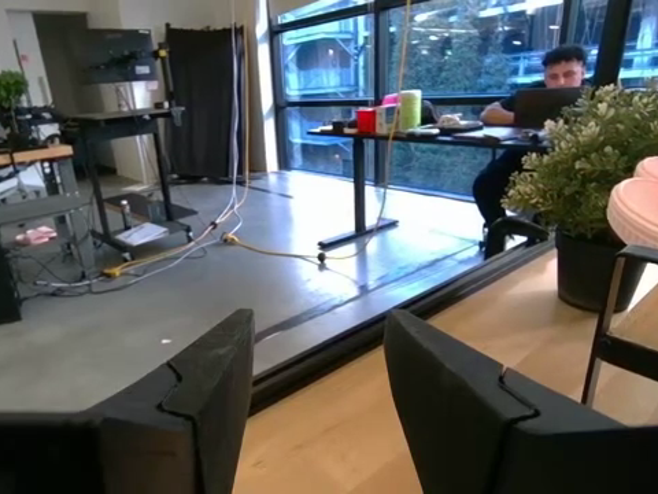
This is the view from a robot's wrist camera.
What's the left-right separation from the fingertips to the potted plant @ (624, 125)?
Looks like 29.5 cm right.

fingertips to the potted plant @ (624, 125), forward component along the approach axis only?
Approx. 31.2 cm.

